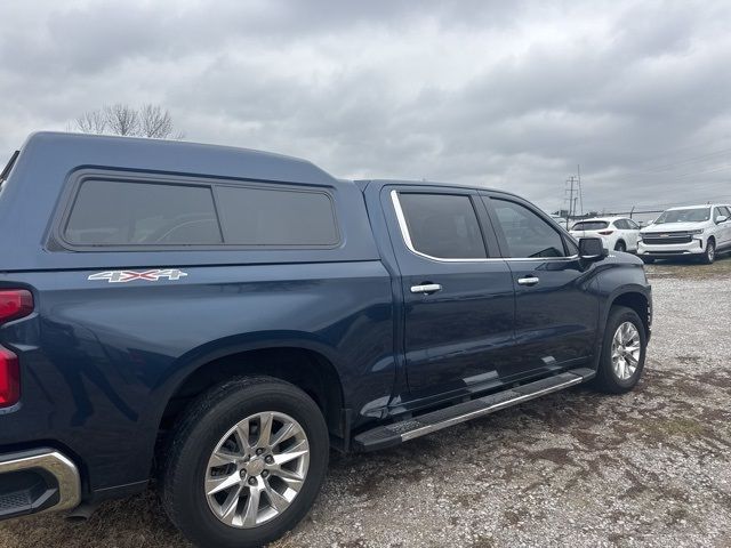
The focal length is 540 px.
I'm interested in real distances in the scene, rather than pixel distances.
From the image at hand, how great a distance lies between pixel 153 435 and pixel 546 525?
206 cm

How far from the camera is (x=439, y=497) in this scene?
318 cm

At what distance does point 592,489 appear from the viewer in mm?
3244

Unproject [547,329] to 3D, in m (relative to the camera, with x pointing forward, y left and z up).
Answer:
(4.08, -1.37, -0.42)

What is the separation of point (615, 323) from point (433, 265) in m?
2.34

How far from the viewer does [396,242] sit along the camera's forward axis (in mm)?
3297

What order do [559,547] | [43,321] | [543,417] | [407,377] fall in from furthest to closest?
1. [543,417]
2. [407,377]
3. [559,547]
4. [43,321]

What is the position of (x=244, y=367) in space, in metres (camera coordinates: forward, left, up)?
(2.79, 0.62, -0.48)

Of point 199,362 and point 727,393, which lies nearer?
point 199,362

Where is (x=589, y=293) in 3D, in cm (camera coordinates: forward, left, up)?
(446, -185, -16)

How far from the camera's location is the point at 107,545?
2.67 meters

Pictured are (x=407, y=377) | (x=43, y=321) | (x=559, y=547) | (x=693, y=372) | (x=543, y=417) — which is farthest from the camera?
(x=693, y=372)

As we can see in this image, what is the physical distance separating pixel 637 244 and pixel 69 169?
62.5 feet

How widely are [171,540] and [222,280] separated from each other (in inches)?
53.4

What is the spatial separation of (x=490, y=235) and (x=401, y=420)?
1.49m

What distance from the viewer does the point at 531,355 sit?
156 inches

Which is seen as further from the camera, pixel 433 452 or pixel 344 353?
pixel 433 452

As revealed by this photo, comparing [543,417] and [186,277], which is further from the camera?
[543,417]

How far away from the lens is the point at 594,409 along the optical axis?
15.0ft

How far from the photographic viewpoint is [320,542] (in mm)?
2732

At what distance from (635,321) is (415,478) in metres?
2.88

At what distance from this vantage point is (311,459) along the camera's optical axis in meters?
2.79

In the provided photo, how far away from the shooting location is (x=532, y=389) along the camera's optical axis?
3.90 m
